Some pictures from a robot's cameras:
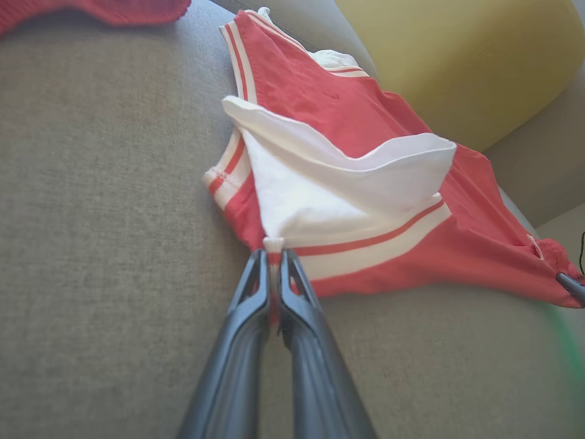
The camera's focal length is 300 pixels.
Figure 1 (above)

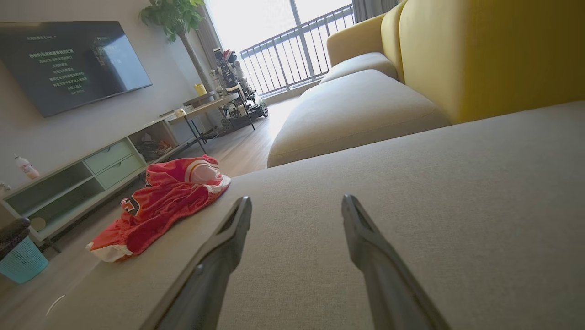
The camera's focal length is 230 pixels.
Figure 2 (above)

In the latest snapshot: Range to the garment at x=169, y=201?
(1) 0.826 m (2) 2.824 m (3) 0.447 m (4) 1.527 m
3

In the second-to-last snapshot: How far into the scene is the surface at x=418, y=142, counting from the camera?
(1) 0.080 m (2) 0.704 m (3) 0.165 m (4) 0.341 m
3

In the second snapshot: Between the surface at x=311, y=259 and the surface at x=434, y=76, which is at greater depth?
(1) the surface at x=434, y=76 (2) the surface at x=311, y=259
1

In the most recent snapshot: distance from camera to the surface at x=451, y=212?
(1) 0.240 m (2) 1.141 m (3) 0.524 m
1

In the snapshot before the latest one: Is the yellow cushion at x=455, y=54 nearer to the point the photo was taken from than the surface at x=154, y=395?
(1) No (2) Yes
1

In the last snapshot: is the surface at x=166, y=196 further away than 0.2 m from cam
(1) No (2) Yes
2

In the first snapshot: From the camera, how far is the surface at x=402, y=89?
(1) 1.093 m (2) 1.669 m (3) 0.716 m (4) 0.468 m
3

